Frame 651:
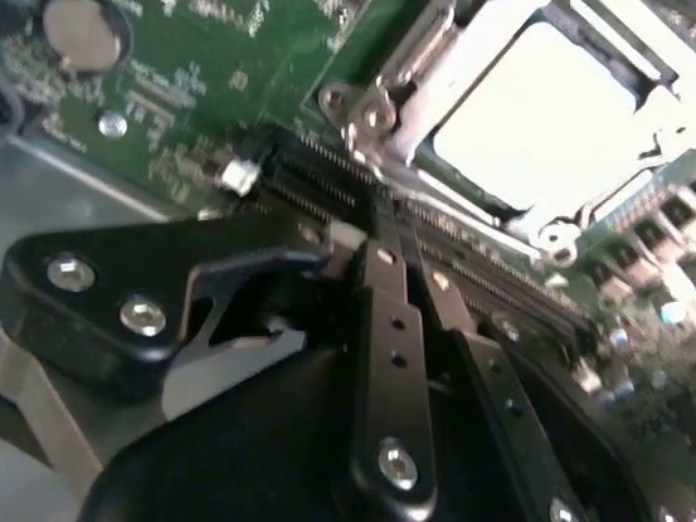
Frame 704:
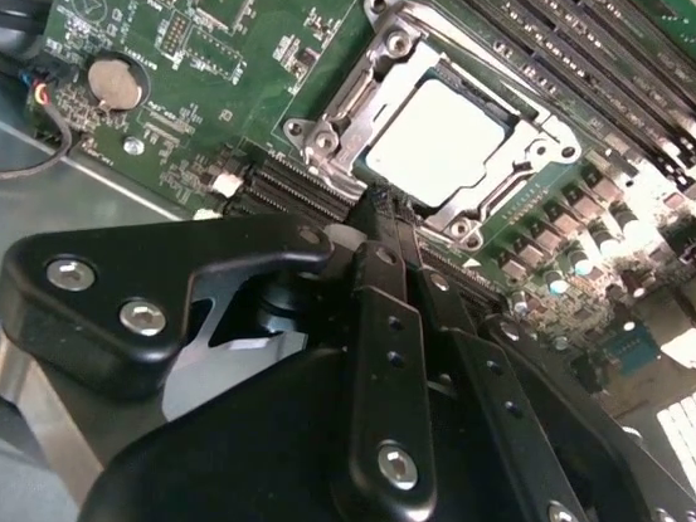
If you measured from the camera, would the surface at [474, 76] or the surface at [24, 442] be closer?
surface at [24, 442]
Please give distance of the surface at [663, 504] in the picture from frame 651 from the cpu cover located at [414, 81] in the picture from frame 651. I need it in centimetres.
10.7
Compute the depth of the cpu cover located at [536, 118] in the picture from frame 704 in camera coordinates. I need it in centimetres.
18.9
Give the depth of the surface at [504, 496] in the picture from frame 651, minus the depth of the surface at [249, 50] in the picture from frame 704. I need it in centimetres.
-11.2
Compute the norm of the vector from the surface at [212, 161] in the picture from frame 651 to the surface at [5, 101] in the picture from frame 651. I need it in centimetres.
6.2
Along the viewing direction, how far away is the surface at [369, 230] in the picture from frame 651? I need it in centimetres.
13.7
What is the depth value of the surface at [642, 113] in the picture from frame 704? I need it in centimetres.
18.2
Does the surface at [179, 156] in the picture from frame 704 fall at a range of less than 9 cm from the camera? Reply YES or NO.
NO
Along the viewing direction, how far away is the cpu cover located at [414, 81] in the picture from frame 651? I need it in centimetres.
13.2
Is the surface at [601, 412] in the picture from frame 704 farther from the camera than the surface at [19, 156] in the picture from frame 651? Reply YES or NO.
NO
